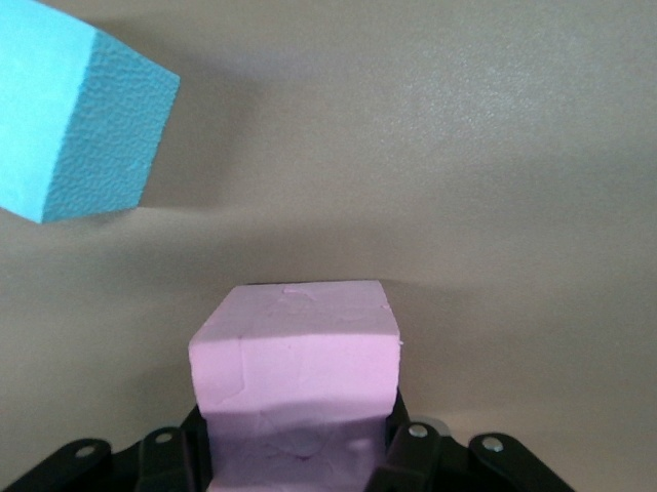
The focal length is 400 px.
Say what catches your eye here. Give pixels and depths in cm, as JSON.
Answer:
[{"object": "pink block", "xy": [296, 359], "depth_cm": 12.1}, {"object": "light blue block", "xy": [76, 123], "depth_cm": 11.3}]

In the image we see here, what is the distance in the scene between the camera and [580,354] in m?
0.178

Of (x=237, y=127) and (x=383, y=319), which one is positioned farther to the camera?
(x=237, y=127)

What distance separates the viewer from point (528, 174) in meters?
0.166

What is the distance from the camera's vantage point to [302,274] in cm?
17.6

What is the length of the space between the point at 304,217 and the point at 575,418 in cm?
15.7

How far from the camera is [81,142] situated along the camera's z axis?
0.119 m

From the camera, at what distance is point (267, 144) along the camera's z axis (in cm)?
16.7

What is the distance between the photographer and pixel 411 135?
0.539 ft

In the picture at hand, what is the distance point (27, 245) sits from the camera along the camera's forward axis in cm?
17.8

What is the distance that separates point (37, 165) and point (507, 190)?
167 mm

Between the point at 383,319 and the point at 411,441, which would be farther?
the point at 383,319

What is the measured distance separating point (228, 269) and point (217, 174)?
0.042 metres

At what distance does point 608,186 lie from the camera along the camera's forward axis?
0.542ft

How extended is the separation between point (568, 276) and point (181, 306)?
0.567 ft

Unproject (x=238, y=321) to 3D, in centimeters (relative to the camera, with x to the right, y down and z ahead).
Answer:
(-3.2, 2.5, 13.6)

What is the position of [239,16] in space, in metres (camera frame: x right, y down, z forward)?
(-0.037, -0.093, 0.159)
